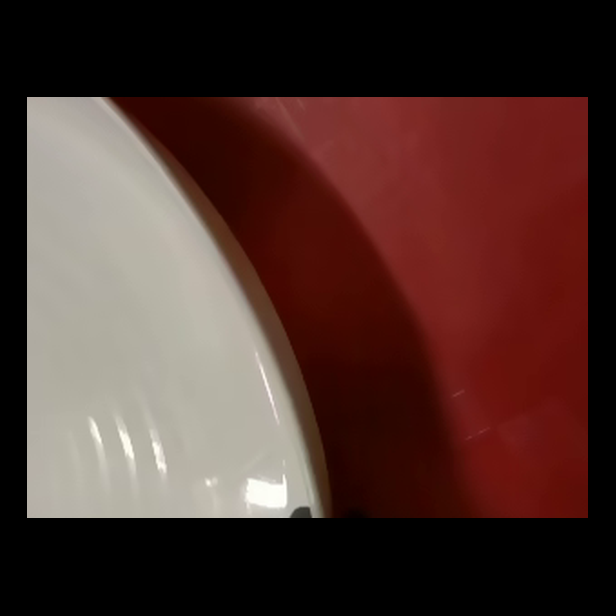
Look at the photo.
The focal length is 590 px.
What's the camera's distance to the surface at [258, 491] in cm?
10.2 centimeters.
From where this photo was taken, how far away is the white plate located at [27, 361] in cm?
11.8 centimeters.
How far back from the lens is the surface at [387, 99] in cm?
8.7 centimeters.
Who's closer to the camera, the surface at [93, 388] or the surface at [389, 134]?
The surface at [389, 134].
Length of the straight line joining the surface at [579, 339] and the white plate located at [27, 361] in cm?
10.1 centimeters.
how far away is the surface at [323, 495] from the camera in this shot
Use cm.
9.2 centimeters.
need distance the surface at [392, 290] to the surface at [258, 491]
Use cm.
4.2 centimeters.
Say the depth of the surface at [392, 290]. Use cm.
9.2 centimeters.
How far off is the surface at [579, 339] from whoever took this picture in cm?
8.3 centimeters.
